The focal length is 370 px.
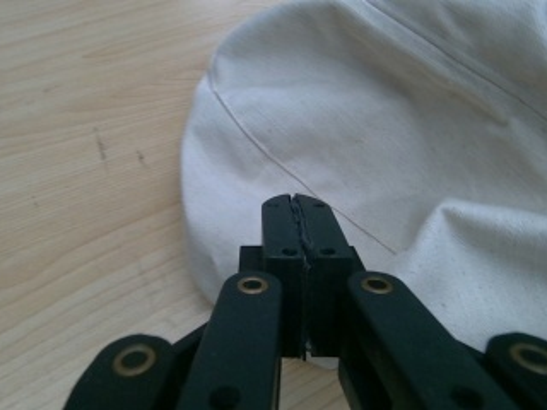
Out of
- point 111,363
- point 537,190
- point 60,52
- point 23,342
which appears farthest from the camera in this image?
point 60,52

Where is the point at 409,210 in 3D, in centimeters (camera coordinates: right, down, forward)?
(7.1, 0.3, 19.8)

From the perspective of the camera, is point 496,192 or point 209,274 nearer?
point 209,274

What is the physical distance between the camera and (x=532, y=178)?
0.635 feet

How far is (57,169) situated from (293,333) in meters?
0.194

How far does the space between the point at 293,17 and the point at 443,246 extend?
0.145 meters

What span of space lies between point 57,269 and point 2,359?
1.76 inches

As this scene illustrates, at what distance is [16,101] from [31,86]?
1.7 centimetres

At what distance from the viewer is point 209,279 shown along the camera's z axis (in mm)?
171

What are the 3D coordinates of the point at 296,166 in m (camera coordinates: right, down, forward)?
(0.013, -0.021, 0.208)

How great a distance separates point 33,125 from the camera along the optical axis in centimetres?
23.2

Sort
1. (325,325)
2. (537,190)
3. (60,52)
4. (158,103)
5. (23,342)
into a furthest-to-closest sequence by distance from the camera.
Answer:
1. (60,52)
2. (158,103)
3. (537,190)
4. (23,342)
5. (325,325)

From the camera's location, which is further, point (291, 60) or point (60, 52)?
point (60, 52)

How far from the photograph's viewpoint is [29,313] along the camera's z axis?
0.168 m

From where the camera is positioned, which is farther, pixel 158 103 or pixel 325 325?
pixel 158 103

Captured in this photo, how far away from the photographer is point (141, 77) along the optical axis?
26.1 cm

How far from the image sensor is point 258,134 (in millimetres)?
209

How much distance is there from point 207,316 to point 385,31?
0.556 ft

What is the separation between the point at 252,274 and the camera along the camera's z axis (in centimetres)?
7.7

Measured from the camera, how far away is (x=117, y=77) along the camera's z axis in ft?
0.853

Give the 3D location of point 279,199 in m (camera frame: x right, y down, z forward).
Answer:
(0.002, -0.002, 0.117)

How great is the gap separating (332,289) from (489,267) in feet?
0.441

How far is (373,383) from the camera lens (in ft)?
0.223
